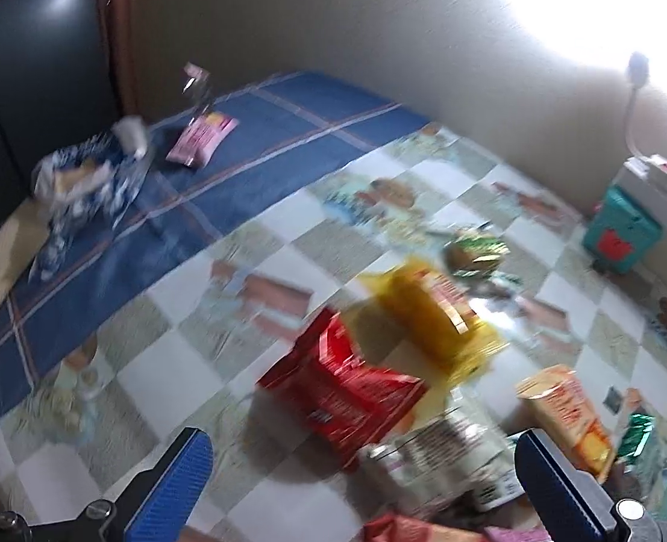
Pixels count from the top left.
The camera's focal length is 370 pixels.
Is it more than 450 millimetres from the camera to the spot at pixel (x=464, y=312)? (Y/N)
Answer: N
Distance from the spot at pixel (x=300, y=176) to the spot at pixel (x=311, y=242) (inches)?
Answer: Around 4 inches, point to point.
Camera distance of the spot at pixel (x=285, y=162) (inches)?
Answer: Its depth is about 16 inches.
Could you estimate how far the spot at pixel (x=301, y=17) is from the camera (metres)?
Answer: I'd estimate 0.56 metres.
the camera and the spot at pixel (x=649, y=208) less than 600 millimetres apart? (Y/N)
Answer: Y
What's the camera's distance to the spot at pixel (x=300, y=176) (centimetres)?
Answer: It's roughly 40 centimetres from the lens.
